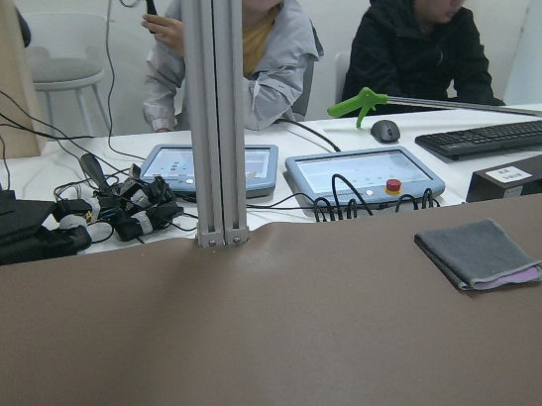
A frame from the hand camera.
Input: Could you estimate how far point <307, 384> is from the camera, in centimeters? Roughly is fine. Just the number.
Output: 43
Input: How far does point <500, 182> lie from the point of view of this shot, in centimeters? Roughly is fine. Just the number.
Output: 87
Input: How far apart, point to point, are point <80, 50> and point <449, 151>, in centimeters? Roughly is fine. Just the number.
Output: 181
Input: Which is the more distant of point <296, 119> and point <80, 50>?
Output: point <80, 50>
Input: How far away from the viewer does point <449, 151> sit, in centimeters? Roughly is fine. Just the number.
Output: 111
